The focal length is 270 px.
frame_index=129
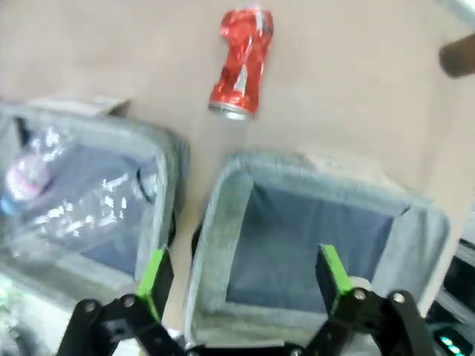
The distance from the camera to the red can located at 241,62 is 26.4 centimetres.
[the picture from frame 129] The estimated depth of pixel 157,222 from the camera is 22.9 centimetres.
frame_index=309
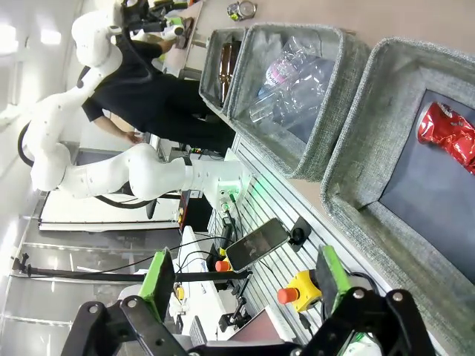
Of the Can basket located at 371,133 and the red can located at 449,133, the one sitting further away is the Can basket.
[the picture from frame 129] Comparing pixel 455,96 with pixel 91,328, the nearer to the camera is pixel 91,328.
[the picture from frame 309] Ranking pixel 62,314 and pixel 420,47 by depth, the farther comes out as pixel 62,314.
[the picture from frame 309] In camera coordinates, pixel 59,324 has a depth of 229.9 centimetres.
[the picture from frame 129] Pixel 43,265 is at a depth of 31.2 centimetres.
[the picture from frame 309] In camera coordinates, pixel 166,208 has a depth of 371.9 centimetres.
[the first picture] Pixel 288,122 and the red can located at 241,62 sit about 9.1 centimetres from each other.
